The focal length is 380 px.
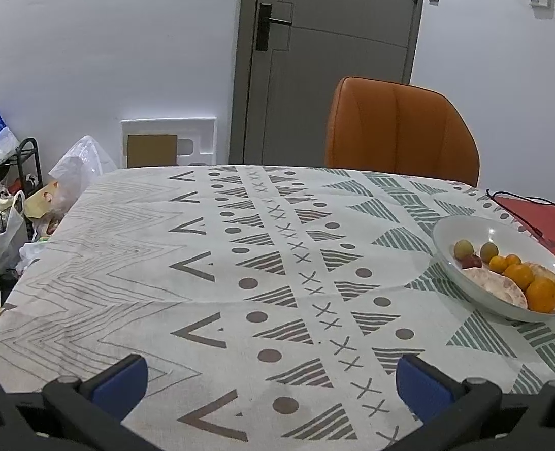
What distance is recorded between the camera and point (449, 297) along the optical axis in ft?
1.230

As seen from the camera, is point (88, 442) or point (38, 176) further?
point (38, 176)

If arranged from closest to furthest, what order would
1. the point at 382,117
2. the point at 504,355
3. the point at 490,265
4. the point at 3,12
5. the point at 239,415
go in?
the point at 239,415 → the point at 504,355 → the point at 490,265 → the point at 382,117 → the point at 3,12

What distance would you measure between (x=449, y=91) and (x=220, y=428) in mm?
1713

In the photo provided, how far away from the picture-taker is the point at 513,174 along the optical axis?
46.27 inches

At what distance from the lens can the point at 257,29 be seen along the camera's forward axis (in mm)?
1621

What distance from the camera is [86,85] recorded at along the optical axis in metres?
1.578

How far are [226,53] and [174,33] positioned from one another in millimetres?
267

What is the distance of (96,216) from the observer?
455 millimetres

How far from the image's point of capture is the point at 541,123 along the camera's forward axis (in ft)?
3.330

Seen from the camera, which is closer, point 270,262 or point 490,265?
point 270,262

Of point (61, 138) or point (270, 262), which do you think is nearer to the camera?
point (270, 262)

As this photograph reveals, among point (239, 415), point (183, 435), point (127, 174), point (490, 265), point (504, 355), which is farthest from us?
point (127, 174)

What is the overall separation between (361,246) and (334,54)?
61.98 inches

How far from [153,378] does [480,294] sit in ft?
1.028

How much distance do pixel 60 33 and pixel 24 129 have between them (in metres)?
0.528

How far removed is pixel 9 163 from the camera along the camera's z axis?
151.7cm

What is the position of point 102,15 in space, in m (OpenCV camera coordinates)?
(-0.807, -1.009, 1.440)

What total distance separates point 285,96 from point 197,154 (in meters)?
0.516

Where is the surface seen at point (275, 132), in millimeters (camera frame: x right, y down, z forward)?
(-7, -471, 1879)

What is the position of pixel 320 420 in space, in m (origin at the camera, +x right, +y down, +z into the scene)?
(0.030, 0.133, 0.234)

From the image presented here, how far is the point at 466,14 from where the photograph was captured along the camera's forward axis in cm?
131.8

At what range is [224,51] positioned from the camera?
5.406 feet
